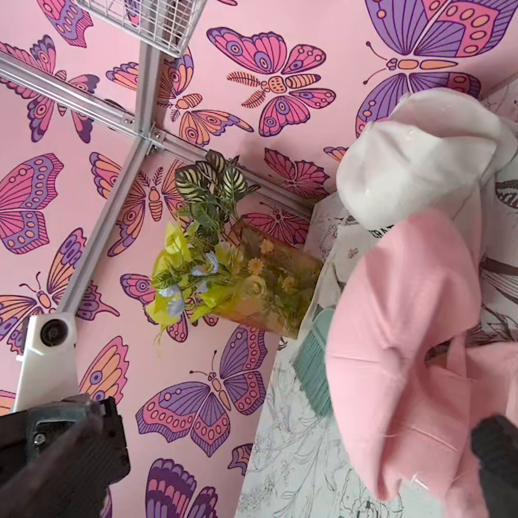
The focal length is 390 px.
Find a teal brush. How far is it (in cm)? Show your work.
Position in the image: (308, 363)
Edges: (311, 407), (313, 321)
Size in the image = √((313 - 311)² + (407 - 321)²) = 86 px
Physical size ≈ 12.1 cm
Distance = focal length · physical size / size in the image = 390 · 12.1 / 86 = 54.9 cm
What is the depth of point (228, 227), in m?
0.749
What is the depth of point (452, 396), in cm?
28.6
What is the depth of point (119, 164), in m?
0.815
